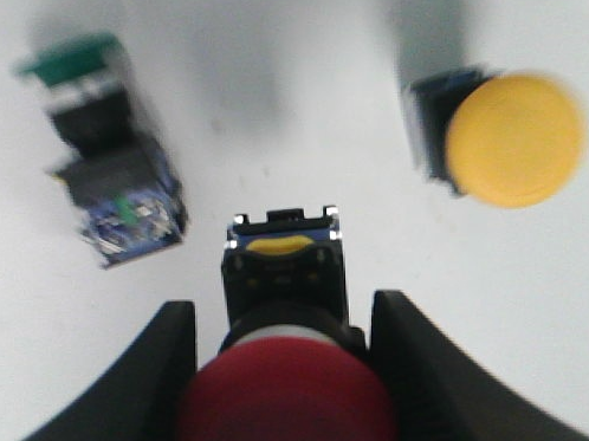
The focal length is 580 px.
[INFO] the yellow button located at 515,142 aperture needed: 38 mm
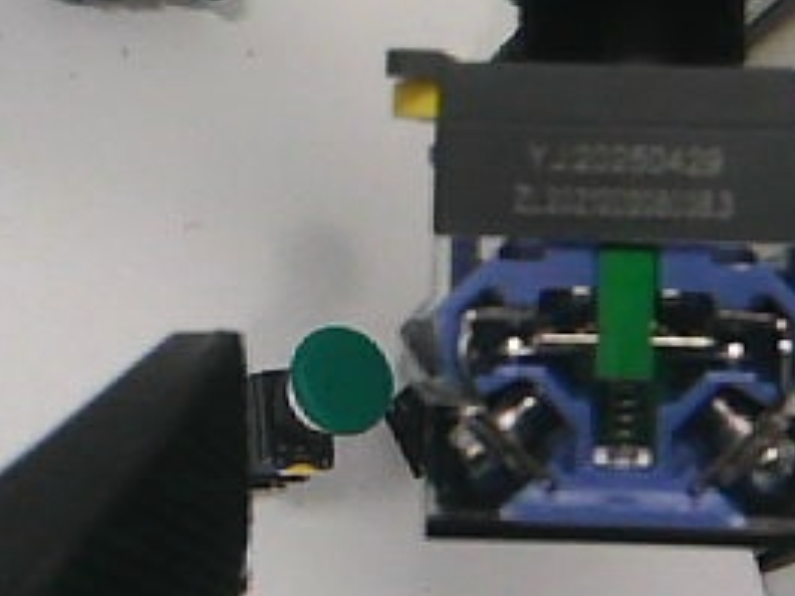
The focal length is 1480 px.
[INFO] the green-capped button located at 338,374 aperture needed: 37 mm
